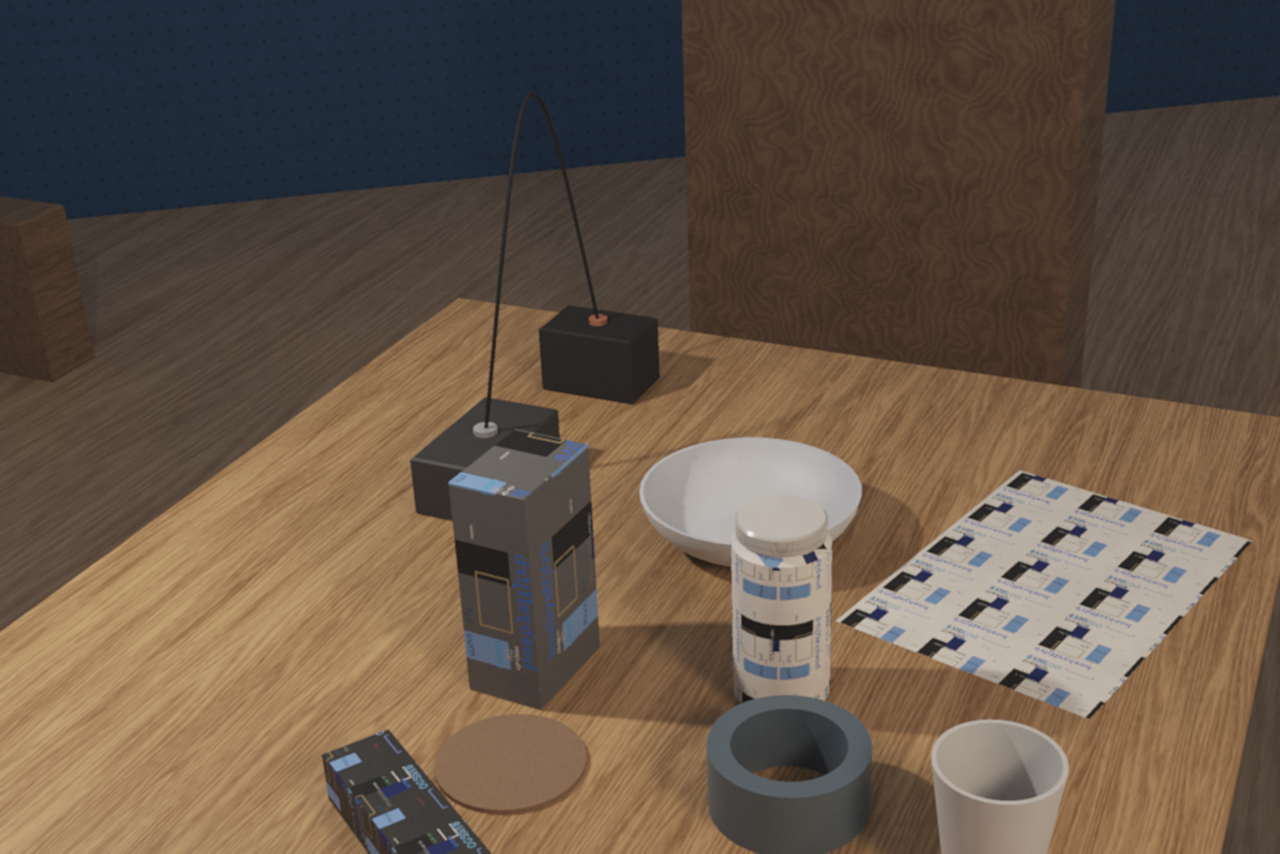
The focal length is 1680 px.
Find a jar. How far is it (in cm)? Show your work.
Location: (781, 598)
Opposite edges: (780, 495), (783, 694)
Apparent size = √((783 - 780)² + (694 - 495)²) = 199 px
Actual size ≈ 13.8 cm
Distance from the camera = focal length · actual size / apparent size = 1680 · 13.8 / 199 = 116.5 cm
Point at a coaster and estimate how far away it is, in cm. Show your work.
Location: (510, 764)
Opposite edges: (435, 776), (585, 751)
Apparent size = √((585 - 435)² + (776 - 751)²) = 152 px
Actual size ≈ 10.3 cm
Distance from the camera = focal length · actual size / apparent size = 1680 · 10.3 / 152 = 113.8 cm
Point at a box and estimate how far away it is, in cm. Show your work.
Location: (526, 566)
Opposite edges: (516, 429), (532, 707)
Apparent size = √((532 - 516)² + (707 - 429)²) = 278 px
Actual size ≈ 20.0 cm
Distance from the camera = focal length · actual size / apparent size = 1680 · 20.0 / 278 = 120.9 cm
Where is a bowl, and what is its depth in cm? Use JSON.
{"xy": [738, 477], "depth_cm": 146.0}
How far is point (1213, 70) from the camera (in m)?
4.553
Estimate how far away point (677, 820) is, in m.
1.090
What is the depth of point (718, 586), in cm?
133.9
